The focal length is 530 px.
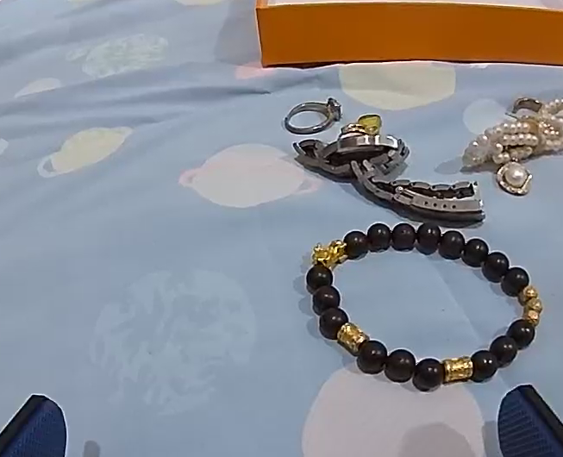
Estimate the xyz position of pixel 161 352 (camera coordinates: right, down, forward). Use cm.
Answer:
(-3.5, 3.6, 14.9)

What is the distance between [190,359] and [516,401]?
89 mm

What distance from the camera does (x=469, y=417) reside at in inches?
4.97

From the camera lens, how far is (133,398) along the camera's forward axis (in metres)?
0.138

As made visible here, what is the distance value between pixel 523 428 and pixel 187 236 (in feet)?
0.408

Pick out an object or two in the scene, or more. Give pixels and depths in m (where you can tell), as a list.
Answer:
- bed (140, 215): 0.190 m
- orange box (450, 42): 0.241 m
- grey link band (385, 176)
- silver ring (309, 115)
- bead bracelet (422, 307)

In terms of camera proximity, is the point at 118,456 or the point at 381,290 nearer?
the point at 118,456

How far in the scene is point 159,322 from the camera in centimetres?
15.6

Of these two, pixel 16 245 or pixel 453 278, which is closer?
pixel 453 278

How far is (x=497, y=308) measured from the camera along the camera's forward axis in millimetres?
149

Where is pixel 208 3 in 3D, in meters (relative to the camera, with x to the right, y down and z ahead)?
(-0.048, -0.149, 0.327)

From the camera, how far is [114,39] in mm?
306

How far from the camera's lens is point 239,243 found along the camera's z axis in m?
0.177

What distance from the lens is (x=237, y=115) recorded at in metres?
0.230

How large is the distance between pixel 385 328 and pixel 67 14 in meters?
0.323

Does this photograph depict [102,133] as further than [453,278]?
Yes

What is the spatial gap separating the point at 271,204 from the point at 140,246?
0.048 m

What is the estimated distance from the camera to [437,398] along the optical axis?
0.131m
